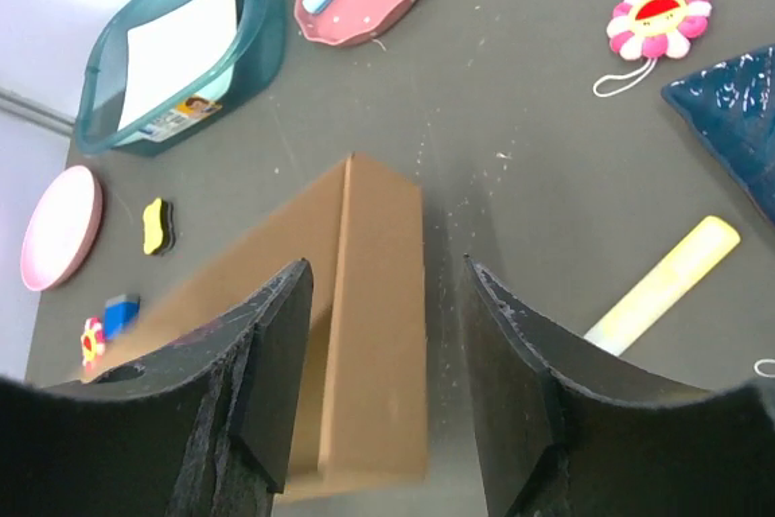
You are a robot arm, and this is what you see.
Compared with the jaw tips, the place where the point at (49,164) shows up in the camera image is higher.
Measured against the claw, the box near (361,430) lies left.
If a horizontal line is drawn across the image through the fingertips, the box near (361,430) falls below it.
